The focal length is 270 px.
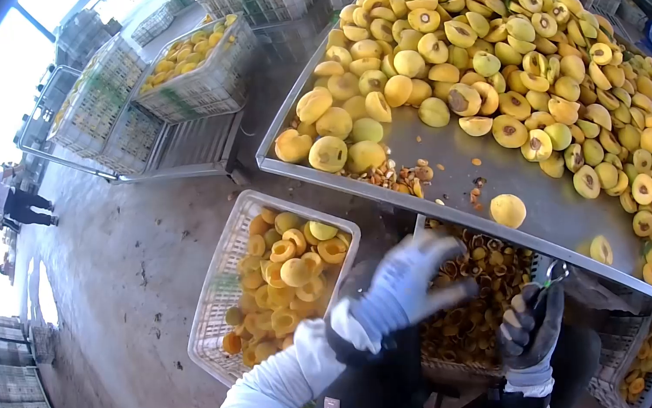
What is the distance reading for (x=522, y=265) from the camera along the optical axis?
55.0 centimetres

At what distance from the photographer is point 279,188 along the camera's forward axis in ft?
3.274

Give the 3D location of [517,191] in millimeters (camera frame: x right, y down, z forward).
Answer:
(361, -34, 413)

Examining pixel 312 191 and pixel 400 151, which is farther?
pixel 312 191

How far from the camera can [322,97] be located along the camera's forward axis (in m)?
0.506

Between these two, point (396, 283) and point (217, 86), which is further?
point (217, 86)

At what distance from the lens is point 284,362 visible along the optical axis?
285mm

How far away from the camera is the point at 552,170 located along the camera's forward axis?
1.278 ft

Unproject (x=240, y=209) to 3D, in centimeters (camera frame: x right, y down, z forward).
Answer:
(-23.8, 1.1, 72.1)

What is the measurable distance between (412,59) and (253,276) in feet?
2.117

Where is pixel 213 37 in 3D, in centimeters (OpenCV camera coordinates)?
(-43.8, -63.9, 80.7)

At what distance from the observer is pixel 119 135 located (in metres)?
0.926

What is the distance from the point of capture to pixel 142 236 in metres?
1.213

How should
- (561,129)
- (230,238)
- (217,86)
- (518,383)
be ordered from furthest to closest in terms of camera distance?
1. (217,86)
2. (230,238)
3. (561,129)
4. (518,383)

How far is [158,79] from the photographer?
902 mm

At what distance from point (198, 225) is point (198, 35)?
0.843m

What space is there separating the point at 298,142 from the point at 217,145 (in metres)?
0.599

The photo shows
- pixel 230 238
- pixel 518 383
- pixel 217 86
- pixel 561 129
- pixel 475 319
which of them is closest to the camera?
pixel 518 383

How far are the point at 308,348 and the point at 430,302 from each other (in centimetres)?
15.2

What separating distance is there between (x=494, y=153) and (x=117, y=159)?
141.2 centimetres

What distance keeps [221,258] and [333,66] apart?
1.868 ft

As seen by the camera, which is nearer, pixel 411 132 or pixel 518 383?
pixel 518 383

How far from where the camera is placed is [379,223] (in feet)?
2.960
